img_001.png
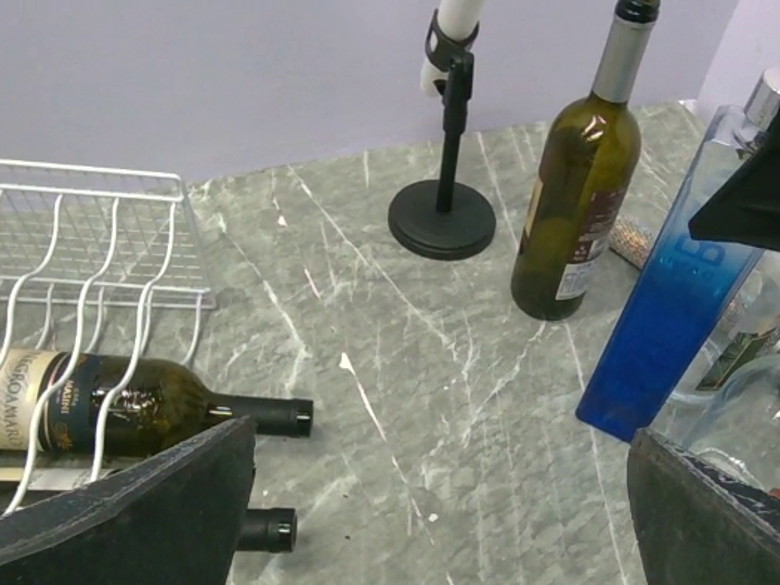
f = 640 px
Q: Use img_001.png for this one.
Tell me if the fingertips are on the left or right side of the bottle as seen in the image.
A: left
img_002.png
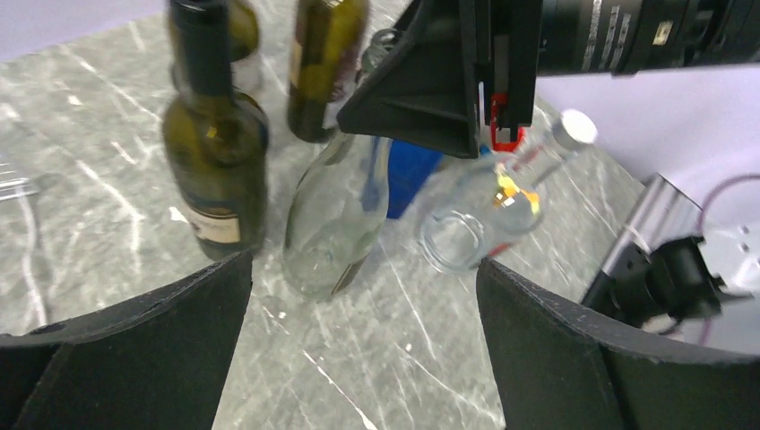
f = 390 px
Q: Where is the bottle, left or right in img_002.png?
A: left
